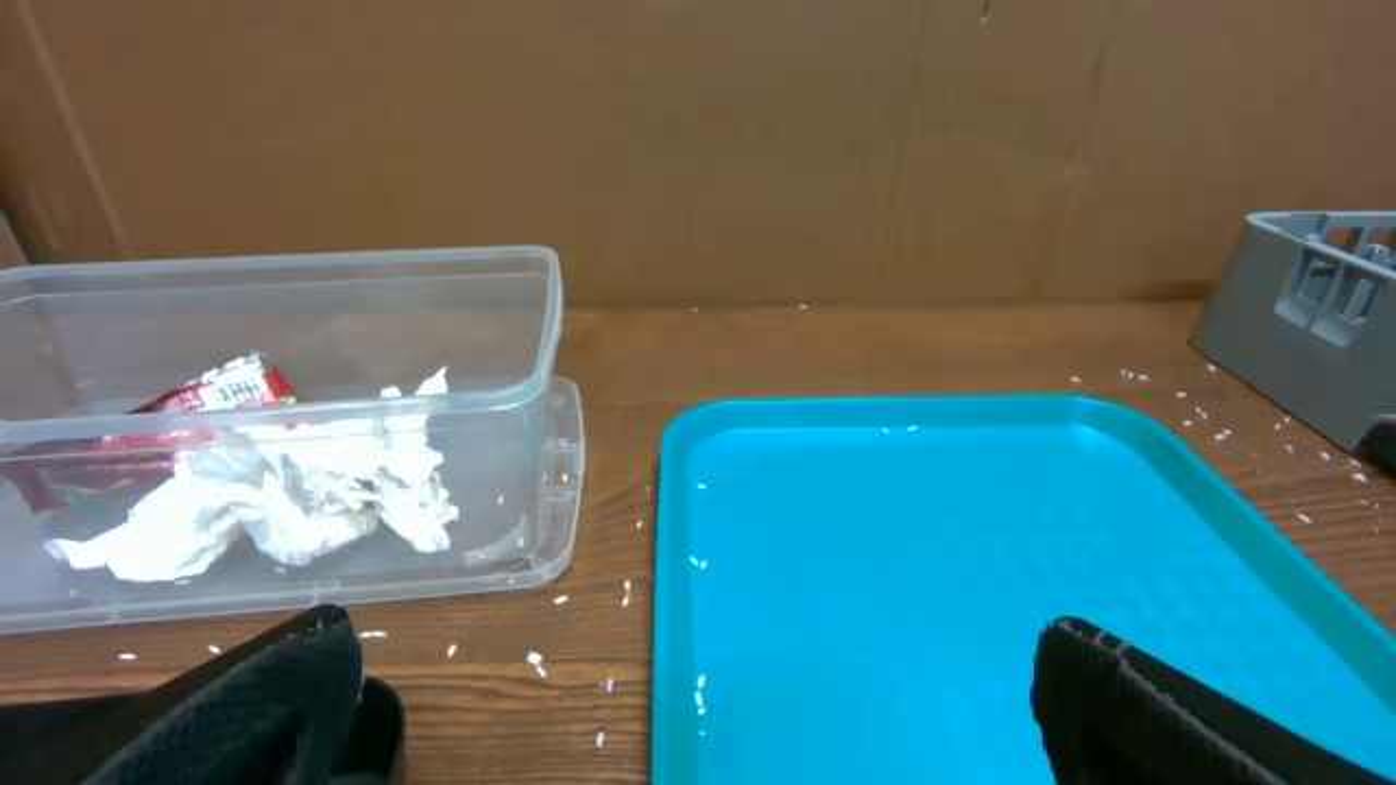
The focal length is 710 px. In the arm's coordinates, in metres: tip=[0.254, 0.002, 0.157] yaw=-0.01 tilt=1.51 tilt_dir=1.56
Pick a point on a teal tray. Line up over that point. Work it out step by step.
Teal tray: at (895, 526)
Going straight down, the gripper lands: below the picture
Error right in the picture ≈ 0.105 m
Error up in the picture ≈ 0.221 m
Picture right, in the arm's axes = (cos(yaw), sin(yaw)) = (cos(-0.01), sin(-0.01)) = (1.000, -0.010)
Picture up, in the arm's axes = (-sin(yaw), cos(yaw)) = (0.010, 1.000)
Move = error right · picture right + error up · picture up = 0.105 · (1.000, -0.010) + 0.221 · (0.010, 1.000) = (0.107, 0.220) m
Goal = tip + move = (0.254, 0.002) + (0.107, 0.220) = (0.361, 0.222) m
Length of the move = √(0.107² + 0.220²) = 0.245 m
Lined up to begin with (within 0.02 m)? 0.245 ≥ 0.02, so no
